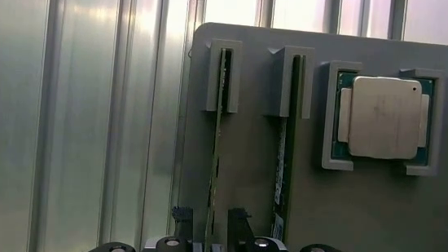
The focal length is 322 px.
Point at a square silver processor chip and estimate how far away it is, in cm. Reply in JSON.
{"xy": [384, 118], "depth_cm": 16.9}
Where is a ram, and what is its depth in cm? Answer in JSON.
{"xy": [217, 137], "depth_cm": 15.7}
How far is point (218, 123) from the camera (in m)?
0.158
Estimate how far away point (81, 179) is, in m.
0.183
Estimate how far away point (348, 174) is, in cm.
18.2
